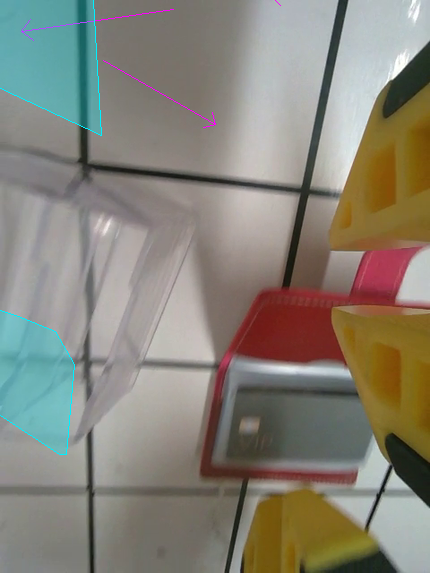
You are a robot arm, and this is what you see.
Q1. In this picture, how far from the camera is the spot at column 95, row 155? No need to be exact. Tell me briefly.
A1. 15 cm from the camera.

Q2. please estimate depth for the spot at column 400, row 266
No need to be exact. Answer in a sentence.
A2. That's 18 cm.

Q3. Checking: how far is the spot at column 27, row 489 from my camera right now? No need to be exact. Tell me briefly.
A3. Roughly 22 cm from the viewpoint.

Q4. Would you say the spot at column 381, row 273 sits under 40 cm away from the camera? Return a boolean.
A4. True

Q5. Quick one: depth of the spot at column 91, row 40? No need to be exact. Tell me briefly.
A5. Maybe 14 cm.

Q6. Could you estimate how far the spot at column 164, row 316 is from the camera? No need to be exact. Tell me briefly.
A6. Estimated at 18 cm.

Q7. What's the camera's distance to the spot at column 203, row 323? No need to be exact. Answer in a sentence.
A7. That's 19 cm.

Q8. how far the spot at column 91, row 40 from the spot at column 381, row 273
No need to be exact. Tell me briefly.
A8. approx 16 cm

